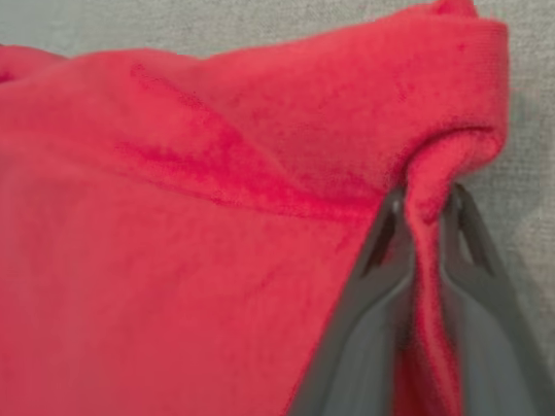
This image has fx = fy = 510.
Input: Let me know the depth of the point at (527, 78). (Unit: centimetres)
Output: 11.0
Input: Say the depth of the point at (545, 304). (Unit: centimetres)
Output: 9.6
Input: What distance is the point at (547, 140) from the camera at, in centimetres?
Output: 10.3
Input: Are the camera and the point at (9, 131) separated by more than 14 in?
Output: No.
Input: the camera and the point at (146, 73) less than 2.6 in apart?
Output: No.
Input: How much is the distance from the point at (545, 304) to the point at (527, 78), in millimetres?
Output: 53
